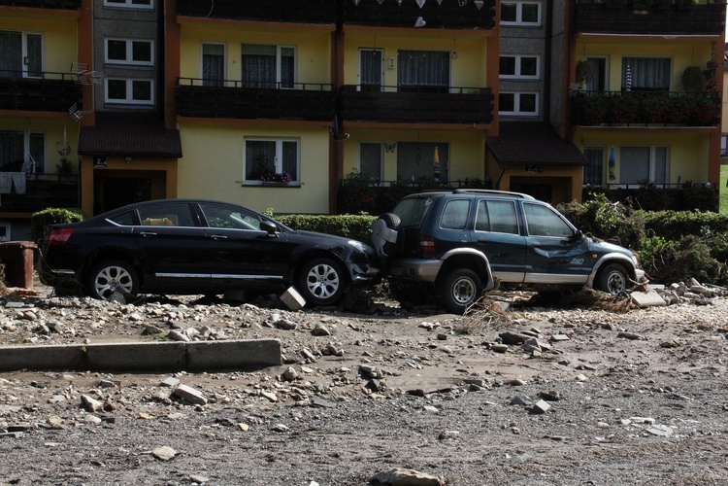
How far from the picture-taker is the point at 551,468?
239 inches

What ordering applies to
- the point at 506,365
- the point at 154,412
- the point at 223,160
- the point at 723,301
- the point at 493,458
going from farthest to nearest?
the point at 223,160, the point at 723,301, the point at 506,365, the point at 154,412, the point at 493,458

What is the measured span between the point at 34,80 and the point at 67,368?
20.1 m

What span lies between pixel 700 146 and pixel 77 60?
21179mm

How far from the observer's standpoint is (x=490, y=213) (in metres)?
14.0

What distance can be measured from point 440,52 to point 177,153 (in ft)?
31.1

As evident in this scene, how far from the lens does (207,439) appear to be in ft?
22.0

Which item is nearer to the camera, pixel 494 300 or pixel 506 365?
pixel 506 365

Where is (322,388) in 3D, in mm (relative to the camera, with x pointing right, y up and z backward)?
(-386, -1357, -8406)

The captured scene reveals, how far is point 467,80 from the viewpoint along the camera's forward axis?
98.5ft

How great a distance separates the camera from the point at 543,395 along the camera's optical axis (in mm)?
8375

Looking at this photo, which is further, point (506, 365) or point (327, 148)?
point (327, 148)

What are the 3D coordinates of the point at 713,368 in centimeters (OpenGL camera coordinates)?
(384, -138, -985)

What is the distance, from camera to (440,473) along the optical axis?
5902 millimetres

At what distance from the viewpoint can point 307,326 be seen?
10859mm

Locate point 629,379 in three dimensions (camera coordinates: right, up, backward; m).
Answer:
(2.74, -1.41, -9.27)

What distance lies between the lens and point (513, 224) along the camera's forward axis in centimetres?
1413

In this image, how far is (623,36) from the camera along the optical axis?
30.2 meters

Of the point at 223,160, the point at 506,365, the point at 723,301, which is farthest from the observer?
the point at 223,160

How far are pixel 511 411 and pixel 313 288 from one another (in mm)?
5837

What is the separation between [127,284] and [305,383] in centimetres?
495

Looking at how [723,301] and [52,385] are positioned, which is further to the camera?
[723,301]

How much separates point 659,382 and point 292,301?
207 inches
